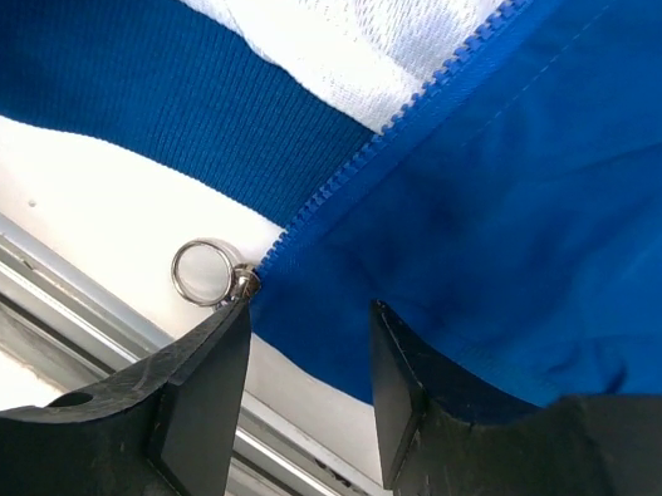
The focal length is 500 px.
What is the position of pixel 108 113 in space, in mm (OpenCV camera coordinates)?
(-61, -37, 134)

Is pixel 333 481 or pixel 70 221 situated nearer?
pixel 70 221

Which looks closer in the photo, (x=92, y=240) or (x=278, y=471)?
(x=92, y=240)

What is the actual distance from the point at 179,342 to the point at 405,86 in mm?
85

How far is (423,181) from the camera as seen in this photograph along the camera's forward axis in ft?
0.455

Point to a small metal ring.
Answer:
(202,270)

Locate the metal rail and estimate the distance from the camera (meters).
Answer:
[38,284], 0.158 meters

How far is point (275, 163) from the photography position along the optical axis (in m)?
0.140

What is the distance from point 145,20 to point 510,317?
13.3cm

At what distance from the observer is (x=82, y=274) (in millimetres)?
155

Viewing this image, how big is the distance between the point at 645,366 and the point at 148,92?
0.174 metres

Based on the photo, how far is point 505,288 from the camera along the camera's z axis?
150mm

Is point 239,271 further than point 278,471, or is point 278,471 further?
point 278,471

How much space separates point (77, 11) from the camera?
0.400 ft

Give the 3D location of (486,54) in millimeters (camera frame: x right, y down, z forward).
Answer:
(39, -49, 125)

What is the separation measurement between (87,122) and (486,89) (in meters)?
0.108

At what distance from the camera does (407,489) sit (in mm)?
79

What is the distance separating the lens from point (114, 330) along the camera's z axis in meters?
0.162

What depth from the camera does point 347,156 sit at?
13.9cm
